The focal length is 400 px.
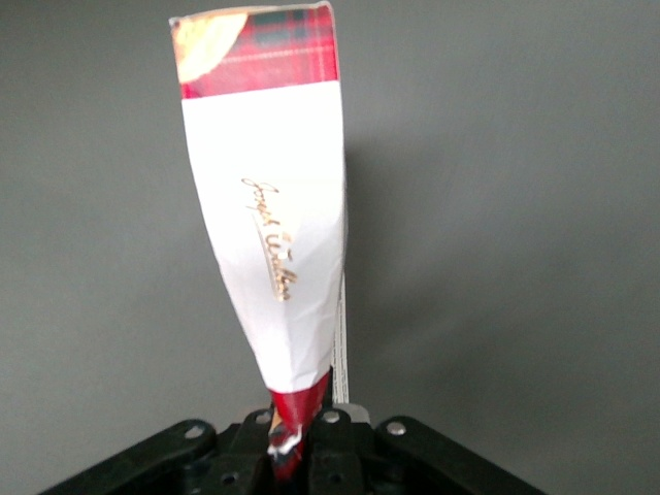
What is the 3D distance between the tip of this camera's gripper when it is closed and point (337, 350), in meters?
0.094

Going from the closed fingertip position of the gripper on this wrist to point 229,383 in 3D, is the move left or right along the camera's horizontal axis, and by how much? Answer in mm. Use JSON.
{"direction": "left", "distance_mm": 57}

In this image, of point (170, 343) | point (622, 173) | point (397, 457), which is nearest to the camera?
point (397, 457)

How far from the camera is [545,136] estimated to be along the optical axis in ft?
0.777

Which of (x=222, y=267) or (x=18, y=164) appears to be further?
(x=18, y=164)

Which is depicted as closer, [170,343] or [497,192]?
[497,192]

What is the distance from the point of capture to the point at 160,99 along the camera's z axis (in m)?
0.258

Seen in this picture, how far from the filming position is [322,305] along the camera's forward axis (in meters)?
0.104

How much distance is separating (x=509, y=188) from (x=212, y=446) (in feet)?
0.701

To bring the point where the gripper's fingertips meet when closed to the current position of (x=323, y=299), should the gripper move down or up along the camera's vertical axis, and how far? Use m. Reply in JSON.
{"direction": "up", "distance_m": 0.040}

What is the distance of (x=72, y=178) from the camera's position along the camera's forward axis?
267 mm

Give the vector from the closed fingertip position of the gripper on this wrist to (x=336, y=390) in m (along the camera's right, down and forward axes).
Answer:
(0.015, 0.035, 0.092)

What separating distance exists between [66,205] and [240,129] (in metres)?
0.240

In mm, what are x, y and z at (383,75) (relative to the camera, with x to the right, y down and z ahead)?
(31, -108, 244)

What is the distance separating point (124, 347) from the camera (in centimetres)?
27.1

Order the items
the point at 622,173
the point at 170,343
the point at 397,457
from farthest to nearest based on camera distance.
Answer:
the point at 170,343
the point at 622,173
the point at 397,457

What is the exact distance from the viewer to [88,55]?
261 millimetres

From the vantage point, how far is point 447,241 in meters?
0.247

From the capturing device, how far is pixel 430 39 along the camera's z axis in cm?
24.0

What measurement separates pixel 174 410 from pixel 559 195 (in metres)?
0.284

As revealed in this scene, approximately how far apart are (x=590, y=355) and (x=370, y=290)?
0.140 meters

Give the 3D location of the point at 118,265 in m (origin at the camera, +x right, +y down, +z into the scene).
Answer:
(-0.145, 0.008, 0.268)

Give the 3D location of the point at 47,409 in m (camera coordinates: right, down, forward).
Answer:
(-0.200, 0.110, 0.280)

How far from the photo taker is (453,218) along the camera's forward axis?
0.245 metres

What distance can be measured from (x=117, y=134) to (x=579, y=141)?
290 mm

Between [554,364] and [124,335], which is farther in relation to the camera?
[124,335]

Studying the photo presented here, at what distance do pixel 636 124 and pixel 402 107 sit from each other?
136 mm
